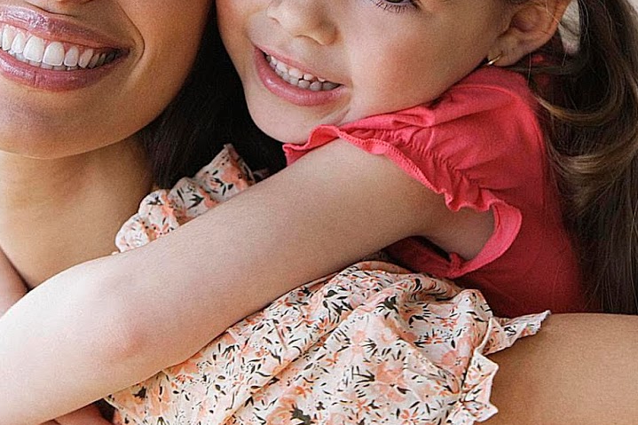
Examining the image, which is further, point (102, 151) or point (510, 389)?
point (102, 151)

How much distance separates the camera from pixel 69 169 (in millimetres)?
1084

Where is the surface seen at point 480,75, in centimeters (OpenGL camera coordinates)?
(12, 10, -105)

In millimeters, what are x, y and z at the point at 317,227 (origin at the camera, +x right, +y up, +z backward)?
(-1, -10, -919)

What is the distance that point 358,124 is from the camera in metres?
0.98

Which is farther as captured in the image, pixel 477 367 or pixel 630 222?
pixel 630 222

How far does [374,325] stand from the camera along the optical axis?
2.90 feet

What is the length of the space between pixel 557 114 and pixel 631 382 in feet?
0.79

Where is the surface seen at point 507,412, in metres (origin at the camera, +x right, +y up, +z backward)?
(0.12, -0.13, -0.89)

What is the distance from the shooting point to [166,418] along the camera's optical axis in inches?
37.5

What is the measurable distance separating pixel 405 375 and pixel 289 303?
0.30ft

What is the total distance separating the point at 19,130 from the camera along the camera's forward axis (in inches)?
39.0

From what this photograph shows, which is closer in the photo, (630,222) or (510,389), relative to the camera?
(510,389)

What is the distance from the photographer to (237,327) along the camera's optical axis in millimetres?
909

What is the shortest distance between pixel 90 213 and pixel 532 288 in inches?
13.8

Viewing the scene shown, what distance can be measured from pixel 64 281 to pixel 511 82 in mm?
370

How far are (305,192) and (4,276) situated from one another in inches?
13.8

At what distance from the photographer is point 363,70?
39.7 inches

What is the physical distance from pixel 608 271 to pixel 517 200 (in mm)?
118

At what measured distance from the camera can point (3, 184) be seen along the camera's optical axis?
110 cm

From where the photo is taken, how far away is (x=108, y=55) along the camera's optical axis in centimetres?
100
